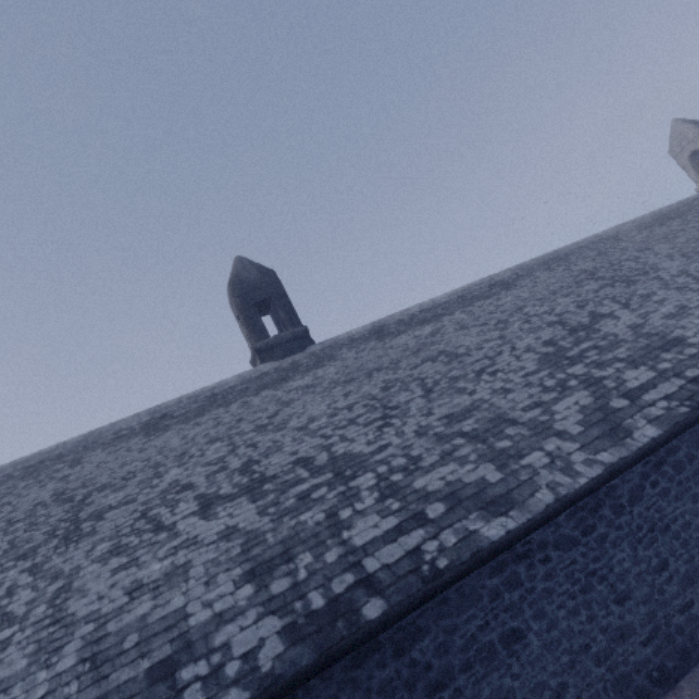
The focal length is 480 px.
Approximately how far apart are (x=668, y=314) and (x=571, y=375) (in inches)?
151

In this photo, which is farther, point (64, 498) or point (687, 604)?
point (64, 498)

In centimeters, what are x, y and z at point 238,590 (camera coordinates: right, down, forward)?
(-167, 363, 723)

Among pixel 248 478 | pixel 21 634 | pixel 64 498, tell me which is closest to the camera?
pixel 21 634

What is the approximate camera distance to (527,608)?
694cm

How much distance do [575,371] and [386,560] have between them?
21.0ft

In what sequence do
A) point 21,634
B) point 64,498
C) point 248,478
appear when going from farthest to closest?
point 64,498 > point 248,478 > point 21,634

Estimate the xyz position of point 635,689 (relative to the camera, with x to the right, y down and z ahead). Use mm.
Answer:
(4063, 4832, 6786)

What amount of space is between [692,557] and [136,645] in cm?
863

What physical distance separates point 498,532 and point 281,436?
5397mm

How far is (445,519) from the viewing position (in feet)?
25.1

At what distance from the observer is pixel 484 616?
22.3 feet

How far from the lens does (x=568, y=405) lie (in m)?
9.67

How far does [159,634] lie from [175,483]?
3629 mm

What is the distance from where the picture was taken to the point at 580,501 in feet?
24.8

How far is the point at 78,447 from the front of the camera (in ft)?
40.7

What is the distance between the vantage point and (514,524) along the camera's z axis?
725 cm

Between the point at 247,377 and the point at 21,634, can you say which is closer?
the point at 21,634

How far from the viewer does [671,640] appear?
715cm

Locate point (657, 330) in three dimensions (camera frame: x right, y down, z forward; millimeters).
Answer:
(7495, -439, 11534)

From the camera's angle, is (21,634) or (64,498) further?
(64,498)

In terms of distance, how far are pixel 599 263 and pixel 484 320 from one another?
5.51 metres

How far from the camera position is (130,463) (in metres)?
11.2
